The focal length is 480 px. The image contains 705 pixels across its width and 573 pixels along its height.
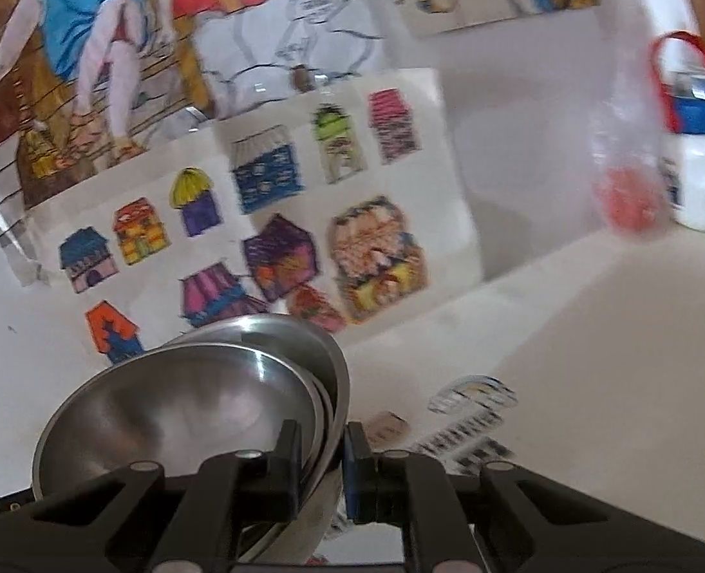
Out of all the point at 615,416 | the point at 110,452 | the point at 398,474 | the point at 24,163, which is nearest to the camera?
the point at 398,474

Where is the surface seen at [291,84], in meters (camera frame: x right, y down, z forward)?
(-0.047, -0.166, 0.365)

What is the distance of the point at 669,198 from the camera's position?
39.7cm

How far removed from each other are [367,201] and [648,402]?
0.911 feet

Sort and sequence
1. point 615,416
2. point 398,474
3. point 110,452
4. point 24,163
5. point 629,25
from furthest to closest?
point 629,25 > point 24,163 > point 615,416 > point 110,452 > point 398,474

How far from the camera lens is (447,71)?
39.6cm

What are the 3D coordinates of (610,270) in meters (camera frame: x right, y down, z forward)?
(0.240, -0.018, 0.397)

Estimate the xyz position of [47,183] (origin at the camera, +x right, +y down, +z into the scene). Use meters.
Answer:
(-0.249, -0.090, 0.331)

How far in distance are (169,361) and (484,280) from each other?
1.130ft

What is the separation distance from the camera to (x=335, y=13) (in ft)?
1.17

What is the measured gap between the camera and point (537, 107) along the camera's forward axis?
0.43 meters

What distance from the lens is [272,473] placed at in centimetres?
9.7

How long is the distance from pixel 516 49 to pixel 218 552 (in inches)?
18.73

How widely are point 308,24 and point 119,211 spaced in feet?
0.72

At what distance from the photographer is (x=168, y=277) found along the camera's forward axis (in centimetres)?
38.3

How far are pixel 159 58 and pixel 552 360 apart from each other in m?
0.38

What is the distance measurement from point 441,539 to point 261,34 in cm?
38.4

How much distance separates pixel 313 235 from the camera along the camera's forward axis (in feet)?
1.34

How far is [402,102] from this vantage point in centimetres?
39.3

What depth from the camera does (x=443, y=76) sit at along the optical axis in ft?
1.30

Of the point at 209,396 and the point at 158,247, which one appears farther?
the point at 158,247

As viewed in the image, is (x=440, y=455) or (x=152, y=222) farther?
(x=152, y=222)
